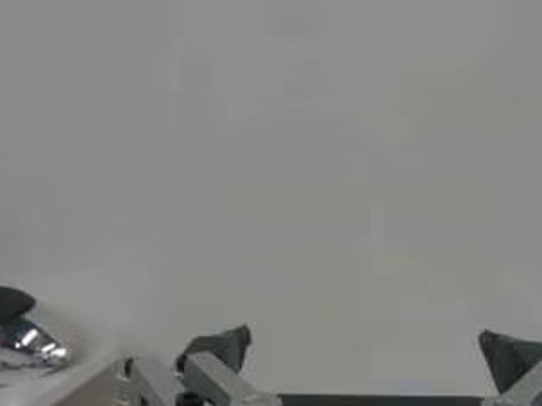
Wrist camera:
**Question:** How much farther away does pixel (x=6, y=104) sit than pixel (x=440, y=47)? (in mm)
**Answer:** 125

**Question:** Using depth, how far is pixel (x=440, y=47) from pixel (x=65, y=376)? (in mm)
**Answer:** 541

**Question:** Quick one: how much further out is pixel (x=18, y=33) than pixel (x=65, y=376)? (in mm)
**Answer:** 99

**Question:** Pixel (x=118, y=201) — depth? (in mm)
**Answer:** 738

**Question:** What's the camera depth reading for pixel (x=360, y=245)? (in mm)
**Answer:** 674

**Question:** Tell me if pixel (x=421, y=76) is nearer to the camera than 300 mm. Return a boolean.
**Answer:** false

